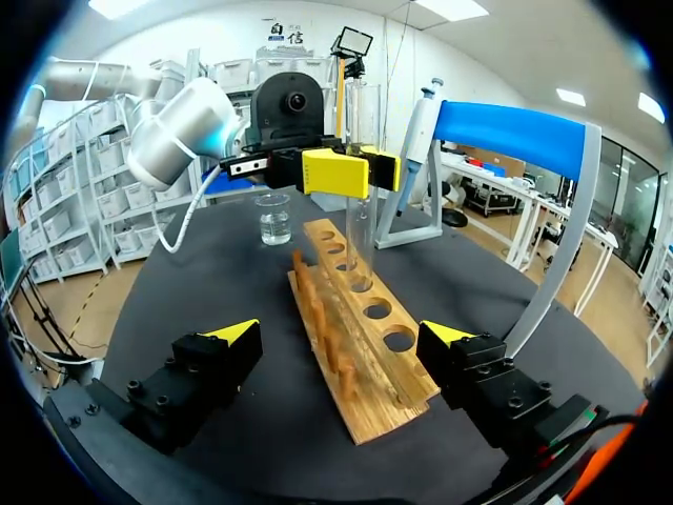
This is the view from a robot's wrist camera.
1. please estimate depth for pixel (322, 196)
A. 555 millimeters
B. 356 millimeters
A
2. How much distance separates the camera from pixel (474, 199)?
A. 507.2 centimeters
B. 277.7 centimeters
B
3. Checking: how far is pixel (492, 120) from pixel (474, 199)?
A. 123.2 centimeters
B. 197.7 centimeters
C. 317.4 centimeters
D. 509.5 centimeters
C
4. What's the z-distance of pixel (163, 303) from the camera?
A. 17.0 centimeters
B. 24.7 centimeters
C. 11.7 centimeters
B
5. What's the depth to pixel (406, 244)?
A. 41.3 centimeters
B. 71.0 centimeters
A
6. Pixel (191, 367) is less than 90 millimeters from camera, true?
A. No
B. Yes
B
